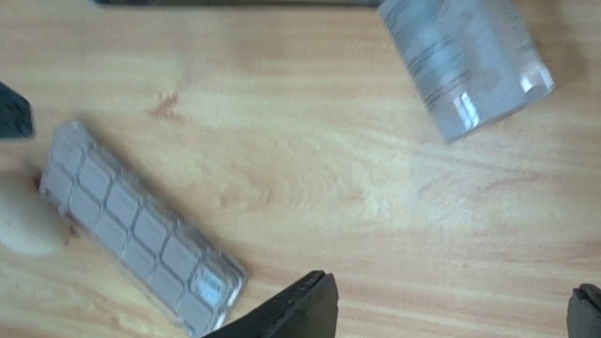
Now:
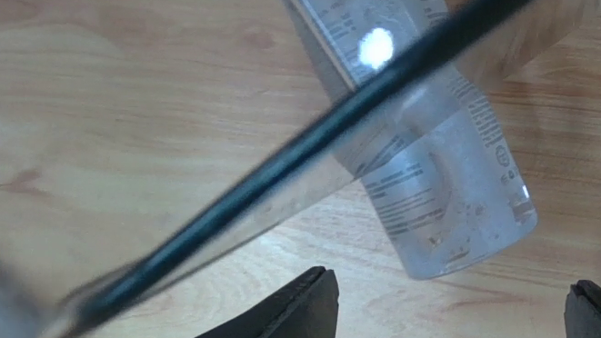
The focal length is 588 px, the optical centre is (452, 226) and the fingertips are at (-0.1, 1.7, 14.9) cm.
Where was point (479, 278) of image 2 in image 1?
[511, 160]
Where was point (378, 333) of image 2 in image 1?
[430, 213]
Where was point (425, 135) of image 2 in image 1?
[451, 8]
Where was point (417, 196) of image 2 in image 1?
[449, 62]
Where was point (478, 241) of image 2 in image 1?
[494, 101]
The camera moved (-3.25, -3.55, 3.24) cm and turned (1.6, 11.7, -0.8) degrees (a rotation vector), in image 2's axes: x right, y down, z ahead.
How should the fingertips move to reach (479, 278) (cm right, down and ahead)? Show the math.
In image 1: (511, 160)
Lens distortion: small
Without the rotation = (511, 160) rotated by (-1.6, -11.7, 0.8) degrees = (391, 177)
Shift in y = 177 - 278 = -101 px
Pixels from centre = 177 - 226 = -49 px
Depth = (focal length · move down - pixels from centre · move ahead) / shift = (588 · (-3.55) - (-49) · 3.24) / (-101) = (-2087.4 - (-158.76)) / (-101) = -1928.64 / (-101) = 19.1 cm
Right of the camera = (x - centre x) · depth / focal length = (479 - 452) · 19.1 / 588 = 0.9 cm
Down from the camera = (y - centre y) · depth / focal length = (278 - 226) · 19.1 / 588 = 1.7 cm
Offset = (right, down, depth) - fingertips = (0.9, 1.7, 19.1) - (-0.1, 1.7, 14.9) = (1.0, 0.0, 4.2) cm
Between the fingers? no
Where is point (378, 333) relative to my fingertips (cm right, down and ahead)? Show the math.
In image 1: (430, 213)
Lens distortion: small
Without the rotation = (430, 213) rotated by (-1.6, -11.7, 0.8) degrees = (307, 228)
Shift in y = 228 - 333 = -105 px
Pixels from centre = 228 - 226 = 2 px
Depth = (focal length · move down - pixels from centre · move ahead) / shift = (588 · (-3.55) - 2 · 3.24) / (-105) = (-2087.4 - 6.48) / (-105) = -2093.88 / (-105) = 19.9 cm
Right of the camera = (x - centre x) · depth / focal length = (378 - 452) · 19.9 / 588 = -2.5 cm
Down from the camera = (y - centre y) · depth / focal length = (333 - 226) · 19.9 / 588 = 3.6 cm
Offset = (right, down, depth) - fingertips = (-2.5, 3.6, 19.9) - (-0.1, 1.7, 14.9) = (-2.4, 1.9, 5.0) cm
Between the fingers? no
